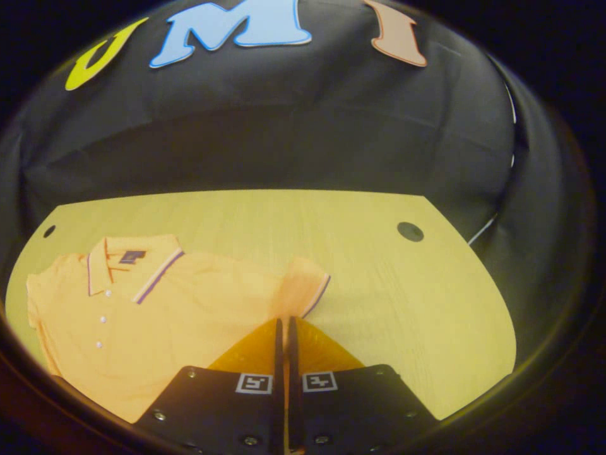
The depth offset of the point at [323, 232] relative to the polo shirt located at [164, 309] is 135 millimetres.
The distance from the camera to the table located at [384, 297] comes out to 208 millimetres.
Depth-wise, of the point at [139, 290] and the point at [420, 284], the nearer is the point at [139, 290].
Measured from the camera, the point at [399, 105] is 292 millimetres away.
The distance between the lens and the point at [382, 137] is 341 millimetres.
